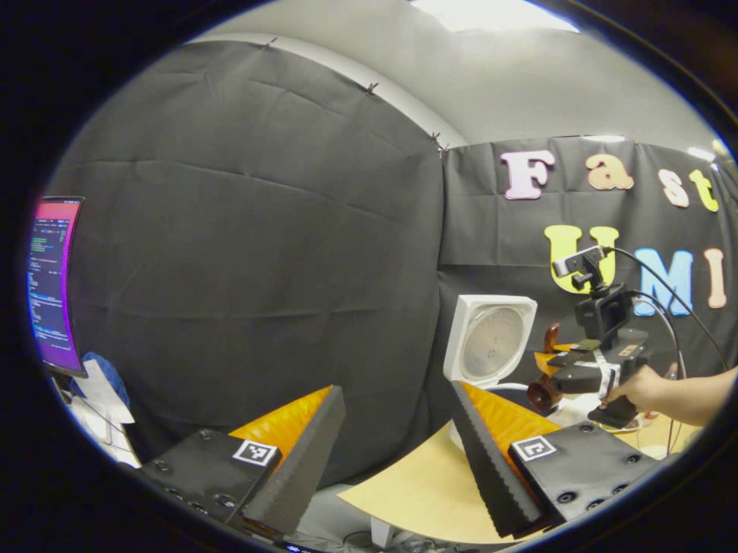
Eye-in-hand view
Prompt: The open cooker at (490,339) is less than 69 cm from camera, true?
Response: yes

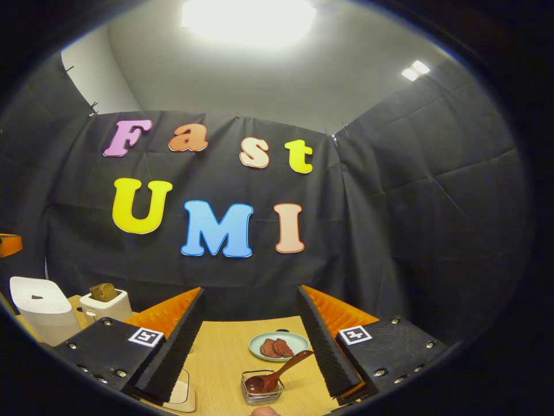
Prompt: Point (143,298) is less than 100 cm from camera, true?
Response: yes

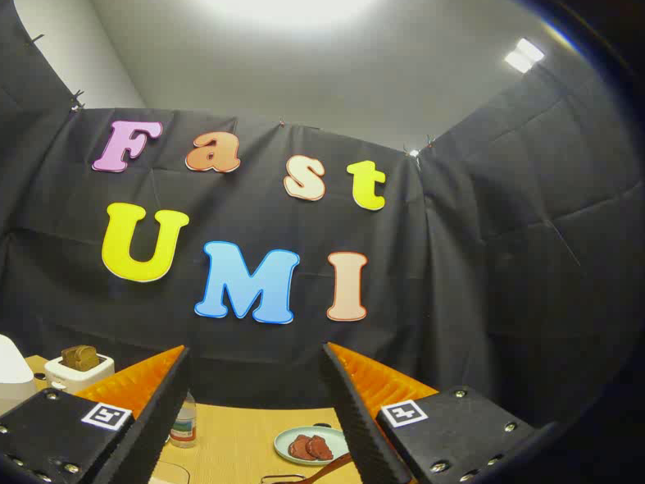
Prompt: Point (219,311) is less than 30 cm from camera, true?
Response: no

